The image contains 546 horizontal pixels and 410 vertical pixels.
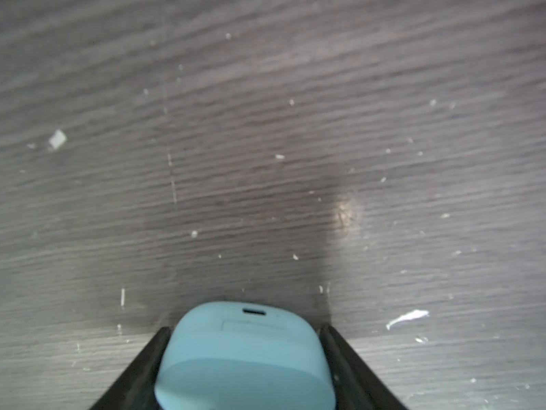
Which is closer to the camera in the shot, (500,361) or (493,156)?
(493,156)

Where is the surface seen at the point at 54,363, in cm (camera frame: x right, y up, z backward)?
(-10.5, -7.1, -9.9)

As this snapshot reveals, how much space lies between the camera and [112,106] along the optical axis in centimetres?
5.9

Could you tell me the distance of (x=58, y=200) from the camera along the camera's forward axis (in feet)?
0.222

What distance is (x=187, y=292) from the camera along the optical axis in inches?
3.39

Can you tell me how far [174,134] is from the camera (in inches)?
2.47

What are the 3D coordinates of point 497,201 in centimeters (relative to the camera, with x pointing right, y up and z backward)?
(6.9, 0.1, -7.8)

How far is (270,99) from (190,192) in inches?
1.37

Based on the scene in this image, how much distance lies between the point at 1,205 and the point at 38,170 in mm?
21

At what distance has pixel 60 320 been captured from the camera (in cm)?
8.8

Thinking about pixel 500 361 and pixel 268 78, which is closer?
pixel 268 78

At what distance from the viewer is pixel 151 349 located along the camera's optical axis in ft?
0.232

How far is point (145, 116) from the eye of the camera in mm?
60

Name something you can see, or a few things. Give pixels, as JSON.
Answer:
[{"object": "pale blue charging case", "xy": [243, 358]}]

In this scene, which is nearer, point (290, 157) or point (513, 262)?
point (290, 157)

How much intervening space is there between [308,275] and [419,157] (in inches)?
1.95

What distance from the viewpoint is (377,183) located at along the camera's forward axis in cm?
7.3

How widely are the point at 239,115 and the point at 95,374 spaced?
0.438 ft
